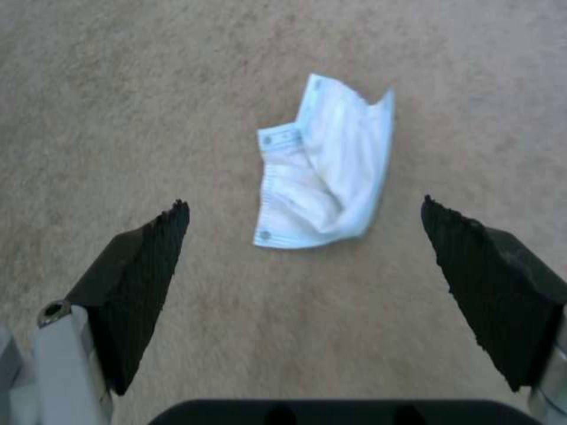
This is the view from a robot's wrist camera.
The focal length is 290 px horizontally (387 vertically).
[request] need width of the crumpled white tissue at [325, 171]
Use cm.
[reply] 9.8 cm.
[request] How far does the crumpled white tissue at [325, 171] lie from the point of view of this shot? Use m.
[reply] 0.222 m.
